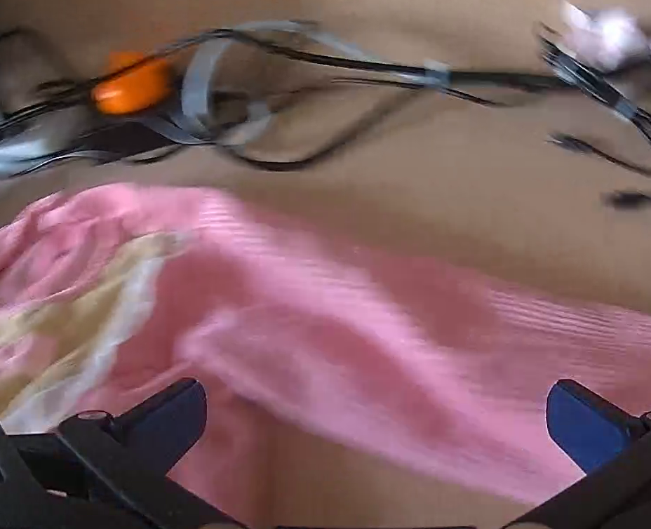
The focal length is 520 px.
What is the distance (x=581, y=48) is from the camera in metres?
0.29

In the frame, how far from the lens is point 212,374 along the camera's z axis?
21.8 cm

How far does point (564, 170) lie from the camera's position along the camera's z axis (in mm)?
280

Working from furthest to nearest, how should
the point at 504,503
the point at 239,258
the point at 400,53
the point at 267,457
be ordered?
1. the point at 400,53
2. the point at 239,258
3. the point at 267,457
4. the point at 504,503

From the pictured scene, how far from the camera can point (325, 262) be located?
0.750 feet

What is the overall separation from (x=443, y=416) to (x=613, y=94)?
0.23 m

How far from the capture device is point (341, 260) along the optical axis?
230 millimetres

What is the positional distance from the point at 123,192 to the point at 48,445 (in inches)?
9.21

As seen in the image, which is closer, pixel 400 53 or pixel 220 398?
pixel 220 398

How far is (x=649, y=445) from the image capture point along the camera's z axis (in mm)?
71

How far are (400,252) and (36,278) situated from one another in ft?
0.71

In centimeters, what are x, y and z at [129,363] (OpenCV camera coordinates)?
(-8.7, 4.3, 21.7)

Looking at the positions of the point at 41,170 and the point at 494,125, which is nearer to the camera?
the point at 494,125

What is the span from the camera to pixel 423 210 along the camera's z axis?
0.937 ft

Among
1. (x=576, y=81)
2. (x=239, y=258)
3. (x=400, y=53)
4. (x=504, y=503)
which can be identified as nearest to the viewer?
(x=504, y=503)

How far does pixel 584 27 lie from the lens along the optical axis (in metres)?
0.29

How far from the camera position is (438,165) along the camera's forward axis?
30.7cm

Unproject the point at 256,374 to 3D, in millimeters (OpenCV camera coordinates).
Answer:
(-29, 45, 211)

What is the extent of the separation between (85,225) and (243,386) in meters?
0.15

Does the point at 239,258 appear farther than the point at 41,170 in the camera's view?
No

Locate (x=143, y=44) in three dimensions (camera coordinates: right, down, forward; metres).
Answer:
(-0.161, -0.189, 0.409)

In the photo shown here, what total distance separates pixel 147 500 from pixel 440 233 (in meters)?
0.23

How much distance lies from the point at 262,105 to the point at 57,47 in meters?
0.22
